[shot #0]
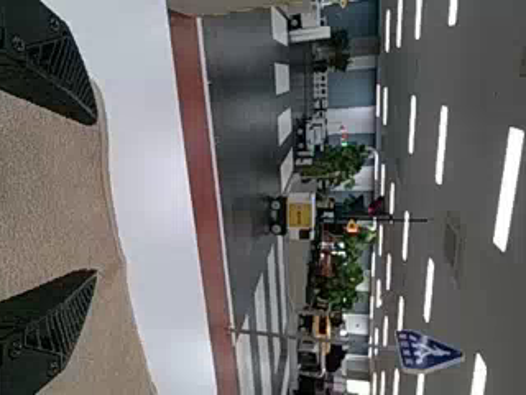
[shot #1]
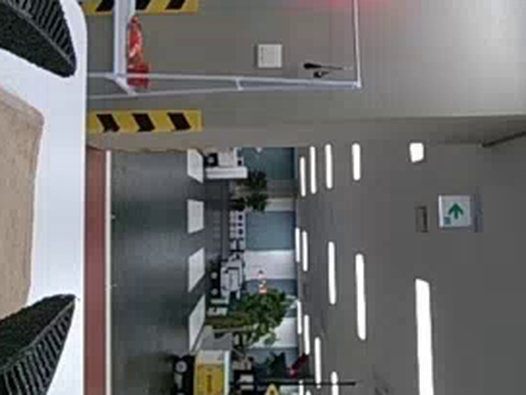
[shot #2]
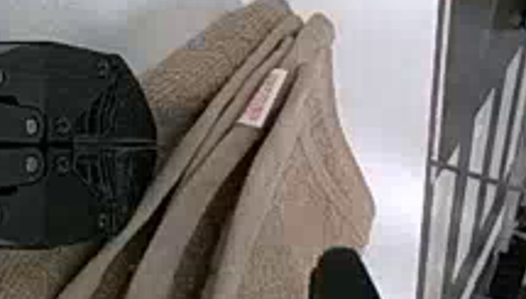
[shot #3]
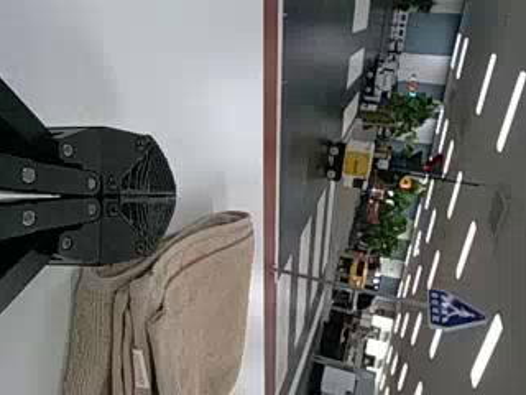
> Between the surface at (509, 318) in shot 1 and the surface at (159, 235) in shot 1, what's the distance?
Around 11.1 feet.
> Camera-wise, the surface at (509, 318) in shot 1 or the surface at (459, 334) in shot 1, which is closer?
The surface at (509, 318) in shot 1.
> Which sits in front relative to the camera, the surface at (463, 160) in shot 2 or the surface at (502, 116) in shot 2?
The surface at (463, 160) in shot 2.
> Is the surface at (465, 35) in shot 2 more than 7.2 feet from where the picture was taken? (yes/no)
Yes.
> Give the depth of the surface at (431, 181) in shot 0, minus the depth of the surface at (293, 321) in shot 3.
4.4 feet.
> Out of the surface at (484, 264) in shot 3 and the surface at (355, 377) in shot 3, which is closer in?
The surface at (484, 264) in shot 3.
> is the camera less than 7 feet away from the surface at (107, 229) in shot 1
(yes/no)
No.
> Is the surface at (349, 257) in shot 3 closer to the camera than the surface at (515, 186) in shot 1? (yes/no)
No.
